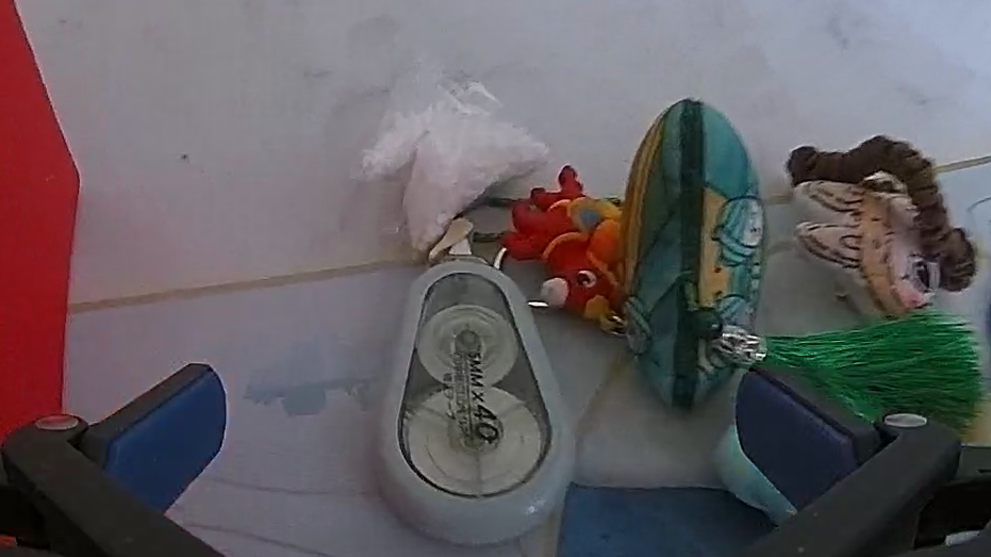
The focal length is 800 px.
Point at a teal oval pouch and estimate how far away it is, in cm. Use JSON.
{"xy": [694, 203], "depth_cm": 19.0}
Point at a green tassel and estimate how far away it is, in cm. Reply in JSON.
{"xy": [919, 362], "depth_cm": 19.5}
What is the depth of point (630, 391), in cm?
21.7
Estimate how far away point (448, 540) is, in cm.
18.2
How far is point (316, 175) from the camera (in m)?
0.273
